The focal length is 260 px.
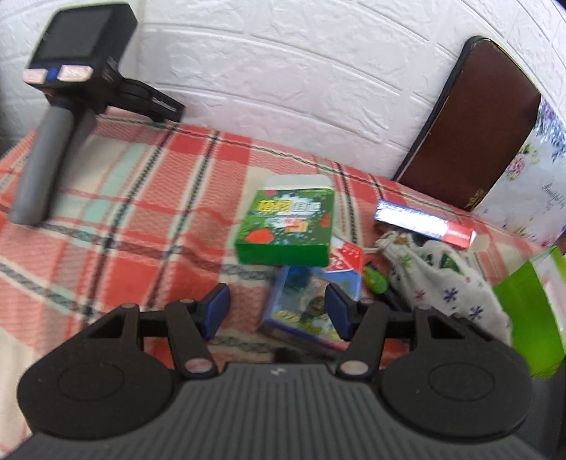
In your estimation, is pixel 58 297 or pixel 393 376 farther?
pixel 58 297

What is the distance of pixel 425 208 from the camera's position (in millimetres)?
312

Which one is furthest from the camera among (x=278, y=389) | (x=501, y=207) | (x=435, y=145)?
(x=501, y=207)

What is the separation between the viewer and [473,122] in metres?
0.258

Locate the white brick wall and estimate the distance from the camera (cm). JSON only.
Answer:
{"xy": [300, 70], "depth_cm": 25.4}

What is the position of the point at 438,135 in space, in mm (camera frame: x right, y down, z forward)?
(213, -122, 284)

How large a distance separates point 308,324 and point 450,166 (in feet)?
1.051

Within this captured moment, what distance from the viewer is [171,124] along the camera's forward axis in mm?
270

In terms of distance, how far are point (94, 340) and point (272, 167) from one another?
0.230 metres

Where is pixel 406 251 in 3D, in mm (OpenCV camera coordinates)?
(97, 17, 180)

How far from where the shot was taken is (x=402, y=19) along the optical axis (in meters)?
0.194

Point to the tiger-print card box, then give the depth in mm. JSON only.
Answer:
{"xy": [311, 304], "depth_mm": 156}

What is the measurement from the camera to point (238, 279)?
0.554 feet

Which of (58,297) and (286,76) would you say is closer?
(58,297)

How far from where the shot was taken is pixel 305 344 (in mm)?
146

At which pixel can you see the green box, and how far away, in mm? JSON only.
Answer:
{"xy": [286, 226], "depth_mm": 164}

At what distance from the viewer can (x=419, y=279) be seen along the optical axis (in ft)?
0.541

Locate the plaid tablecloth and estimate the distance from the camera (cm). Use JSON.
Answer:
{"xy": [148, 219], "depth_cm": 17.8}

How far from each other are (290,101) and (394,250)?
20.4 centimetres

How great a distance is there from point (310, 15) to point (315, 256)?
24.2cm

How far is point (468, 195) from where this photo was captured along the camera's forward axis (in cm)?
34.5
